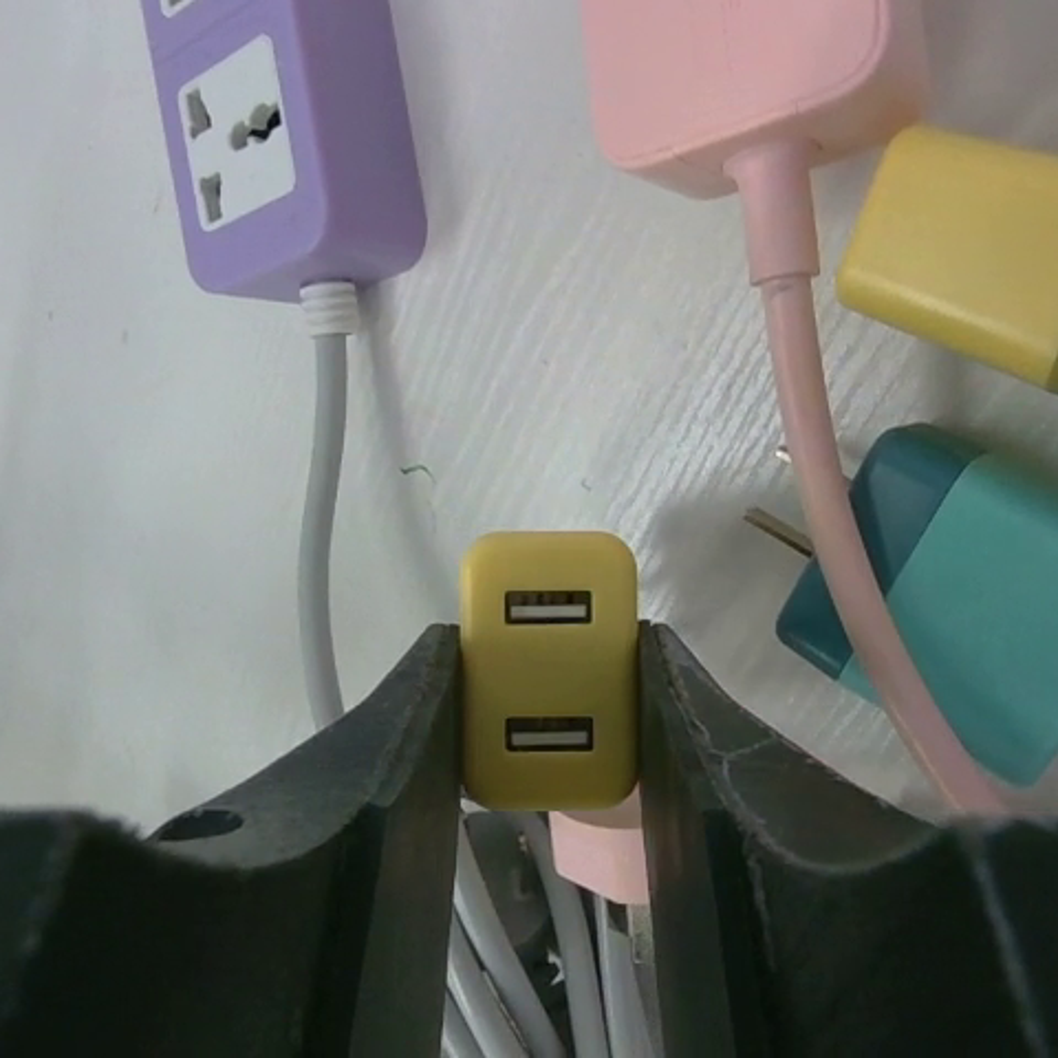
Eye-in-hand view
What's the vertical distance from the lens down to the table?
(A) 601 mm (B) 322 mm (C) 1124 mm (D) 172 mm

(D) 172 mm

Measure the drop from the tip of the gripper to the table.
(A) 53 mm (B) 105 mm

(A) 53 mm

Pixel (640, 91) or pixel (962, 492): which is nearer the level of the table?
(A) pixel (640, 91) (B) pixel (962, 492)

(B) pixel (962, 492)

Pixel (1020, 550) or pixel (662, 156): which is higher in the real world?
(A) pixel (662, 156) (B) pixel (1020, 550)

(A) pixel (662, 156)

